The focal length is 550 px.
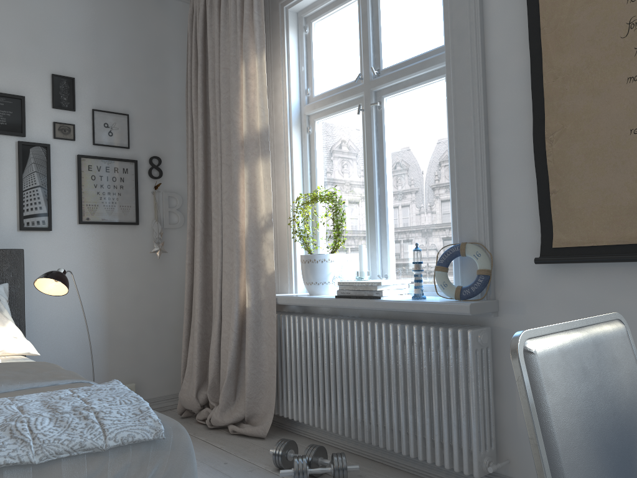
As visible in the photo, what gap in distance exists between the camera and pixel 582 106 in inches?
71.4

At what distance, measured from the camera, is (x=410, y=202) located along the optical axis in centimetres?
259

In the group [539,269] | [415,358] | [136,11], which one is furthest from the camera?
[136,11]

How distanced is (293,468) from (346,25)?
219 centimetres

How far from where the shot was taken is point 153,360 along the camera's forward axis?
3.56 m

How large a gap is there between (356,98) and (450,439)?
5.53ft

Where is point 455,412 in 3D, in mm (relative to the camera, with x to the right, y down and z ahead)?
(519, 617, 2086)

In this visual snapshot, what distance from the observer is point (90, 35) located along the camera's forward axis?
11.1ft

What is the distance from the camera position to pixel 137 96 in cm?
357

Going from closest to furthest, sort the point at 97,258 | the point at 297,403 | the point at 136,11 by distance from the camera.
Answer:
the point at 297,403 < the point at 97,258 < the point at 136,11

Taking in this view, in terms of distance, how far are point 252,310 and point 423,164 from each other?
3.83 ft

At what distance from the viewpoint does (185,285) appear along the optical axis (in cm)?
339

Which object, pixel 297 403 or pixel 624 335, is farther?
pixel 297 403

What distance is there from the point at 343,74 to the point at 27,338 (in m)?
2.27

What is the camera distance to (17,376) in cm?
183

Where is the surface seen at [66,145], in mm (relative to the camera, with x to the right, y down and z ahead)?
(-1493, -616, 3273)

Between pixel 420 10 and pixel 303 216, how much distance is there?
1212 millimetres

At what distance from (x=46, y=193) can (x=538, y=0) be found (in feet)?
8.88

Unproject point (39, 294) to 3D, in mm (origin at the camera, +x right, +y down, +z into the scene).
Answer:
(-1590, 256, 3143)

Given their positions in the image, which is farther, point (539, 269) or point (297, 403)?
point (297, 403)

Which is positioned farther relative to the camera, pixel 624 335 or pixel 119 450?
pixel 119 450

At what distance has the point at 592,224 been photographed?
181cm

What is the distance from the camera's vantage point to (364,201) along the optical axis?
282 centimetres
